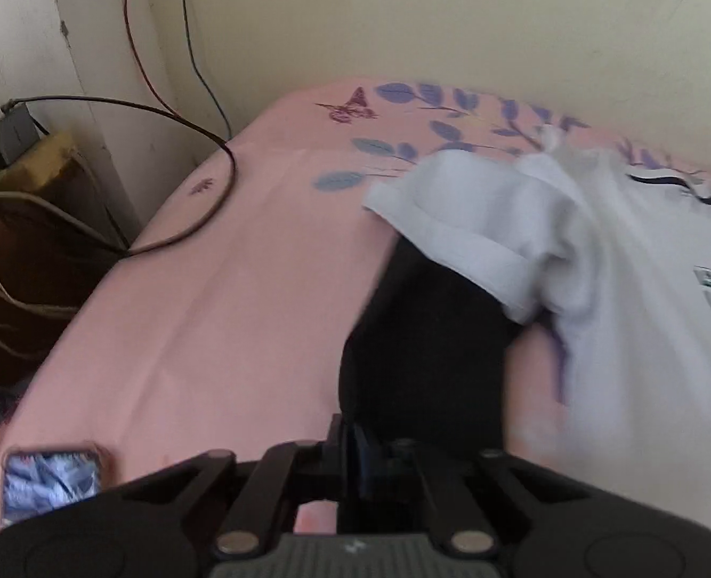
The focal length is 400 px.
measured distance the phone at (51, 479) to the white printed T-shirt at (627, 262) (mm) = 367
shallower of the white printed T-shirt at (627, 262) and the black cloth at (425, 348) = black cloth
depth offset the pink bed sheet at (217, 295) relative to the phone at (51, 479) (mm) = 83
range to the point at (29, 340) (mm) = 295
3D dist the black cloth at (425, 348) to the pink bed sheet at (217, 295) (mm) = 123
distance between the point at (71, 476) and the point at (456, 421) (mm) = 185
nearer item, the point at (454, 220) vs the point at (358, 232) = point at (454, 220)
distance camera to the point at (361, 390) (mm) = 162
